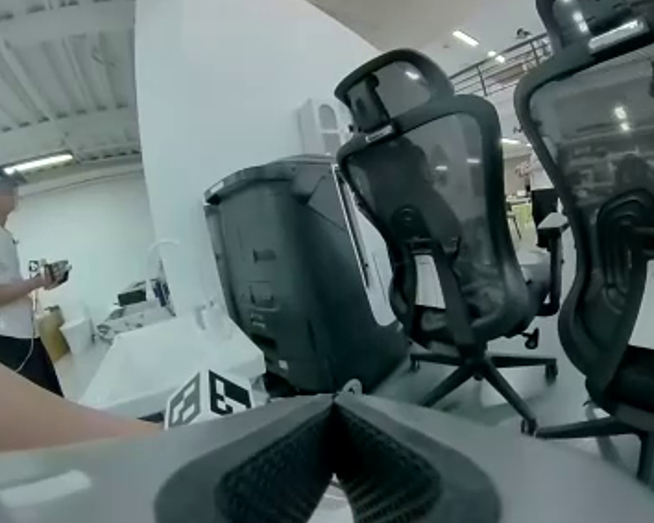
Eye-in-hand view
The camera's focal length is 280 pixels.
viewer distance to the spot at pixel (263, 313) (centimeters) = 108.2
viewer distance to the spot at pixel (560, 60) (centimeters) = 32.0
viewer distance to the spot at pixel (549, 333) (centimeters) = 122.1
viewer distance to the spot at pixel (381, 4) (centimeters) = 412.8
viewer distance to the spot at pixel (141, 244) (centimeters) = 347.4
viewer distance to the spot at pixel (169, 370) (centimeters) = 67.9
